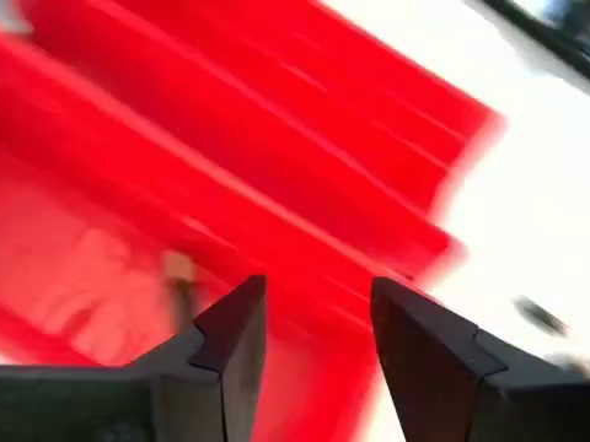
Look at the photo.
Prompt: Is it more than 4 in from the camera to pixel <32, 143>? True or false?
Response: true

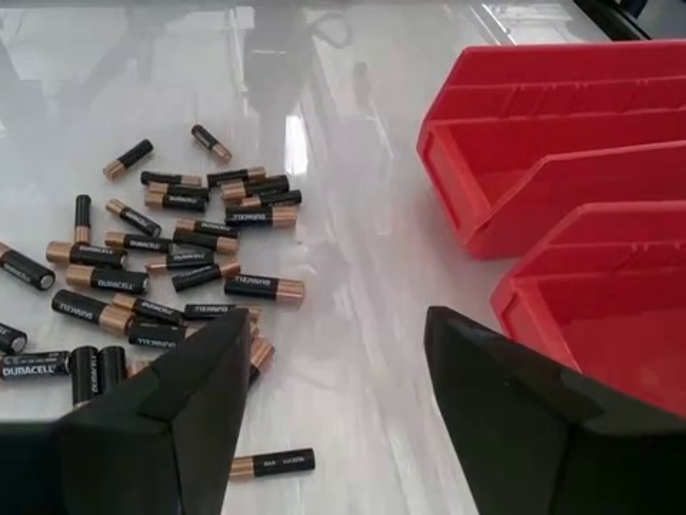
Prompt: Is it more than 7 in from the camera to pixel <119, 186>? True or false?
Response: true

